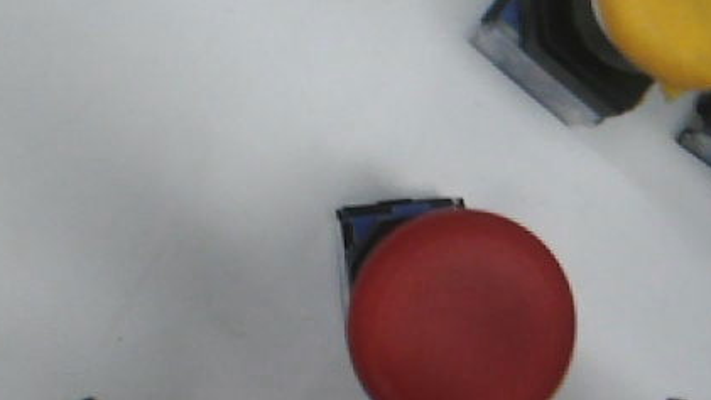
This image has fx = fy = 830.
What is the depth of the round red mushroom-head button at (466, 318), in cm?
13.8
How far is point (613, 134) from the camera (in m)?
0.21
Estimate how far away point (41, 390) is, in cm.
19.8
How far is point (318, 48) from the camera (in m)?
0.20
